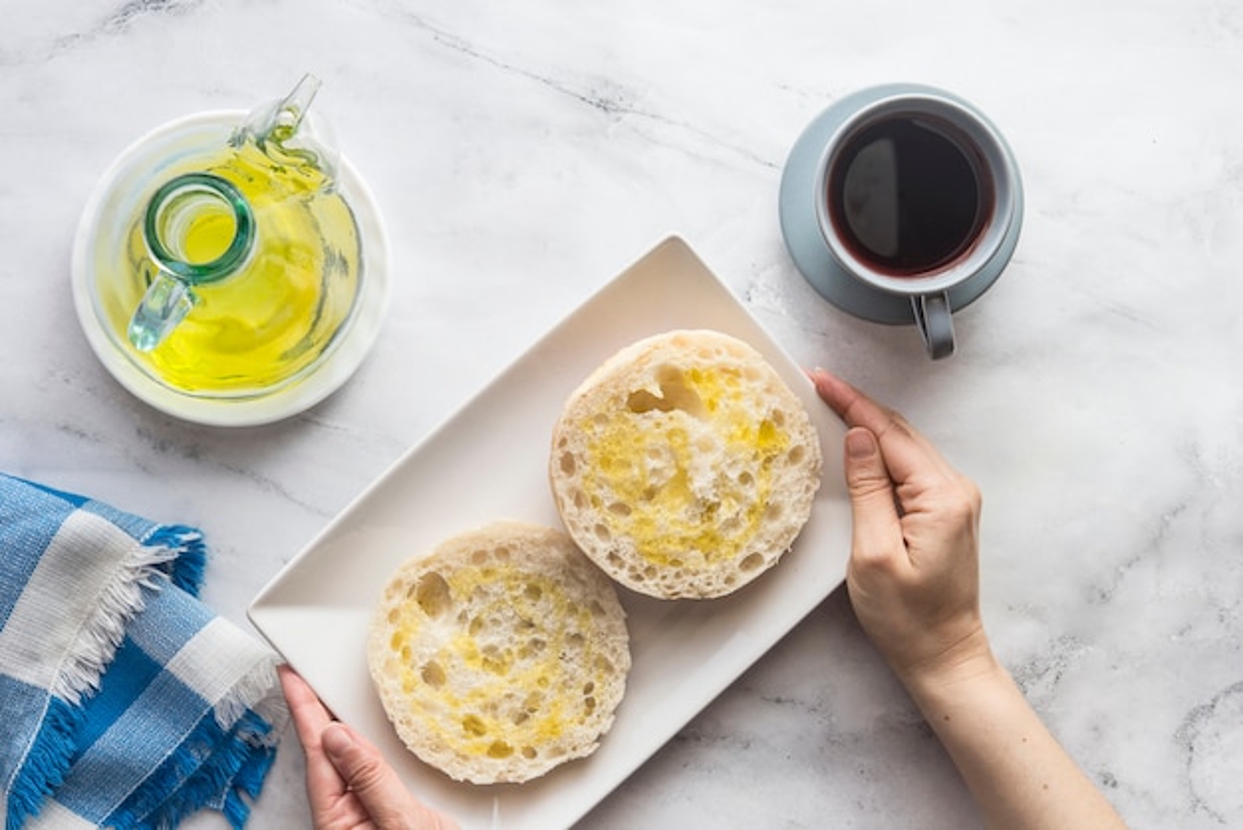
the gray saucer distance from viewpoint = 93 cm
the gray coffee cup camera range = 89 cm
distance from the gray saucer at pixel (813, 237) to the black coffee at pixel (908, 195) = 6 cm
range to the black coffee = 89 cm
